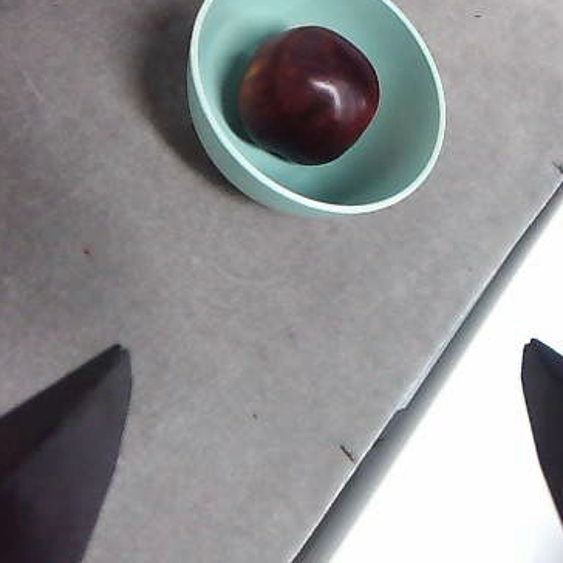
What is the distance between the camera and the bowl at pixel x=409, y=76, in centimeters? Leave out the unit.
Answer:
33.8
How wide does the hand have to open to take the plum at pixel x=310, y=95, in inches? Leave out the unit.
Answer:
2.3
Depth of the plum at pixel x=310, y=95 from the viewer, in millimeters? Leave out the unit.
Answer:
296
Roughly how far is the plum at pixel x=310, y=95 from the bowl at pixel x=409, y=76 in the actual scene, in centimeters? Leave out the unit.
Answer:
6.4
